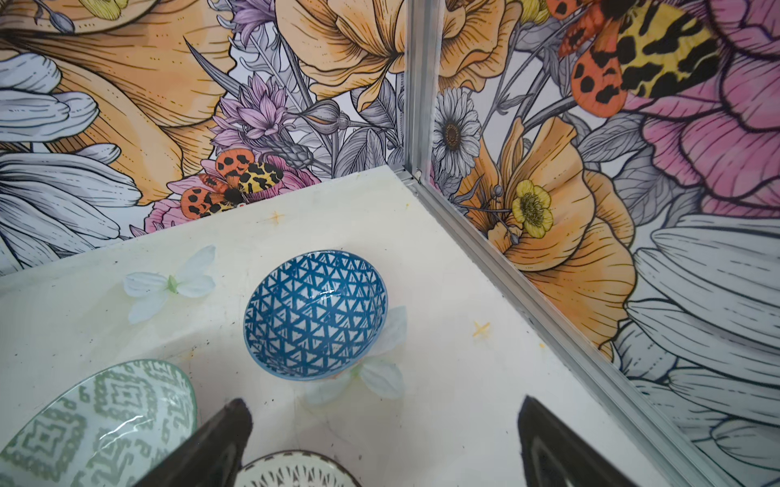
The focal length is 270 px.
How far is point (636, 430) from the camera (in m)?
0.260
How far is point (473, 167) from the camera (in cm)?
40.4
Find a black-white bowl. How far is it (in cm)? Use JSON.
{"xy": [295, 470], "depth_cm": 16.1}
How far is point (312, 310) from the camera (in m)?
0.274
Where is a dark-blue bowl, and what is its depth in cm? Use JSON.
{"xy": [315, 315], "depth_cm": 27.2}
